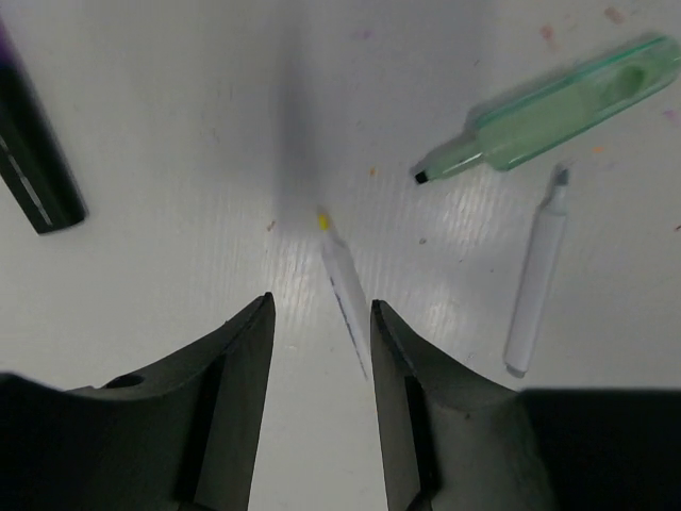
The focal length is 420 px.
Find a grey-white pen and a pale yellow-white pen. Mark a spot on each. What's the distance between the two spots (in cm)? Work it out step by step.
Grey-white pen: pixel (534, 283), depth ≈ 21.4 cm
Pale yellow-white pen: pixel (343, 285), depth ≈ 21.8 cm
Offset in the image plane ≈ 9.9 cm
Depth offset = 21.8 - 21.4 = 0.4 cm
Total distance = sqrt(offset in the image plane^2 + depth offset^2) = sqrt(9.9^2 + 0.4^2) = 9.9 cm
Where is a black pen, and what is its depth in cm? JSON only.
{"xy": [33, 159], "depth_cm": 18.5}
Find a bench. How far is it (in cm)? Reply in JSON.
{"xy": [161, 65], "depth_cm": 18.0}
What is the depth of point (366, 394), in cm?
24.3
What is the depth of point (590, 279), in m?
0.21
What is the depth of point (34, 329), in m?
0.23
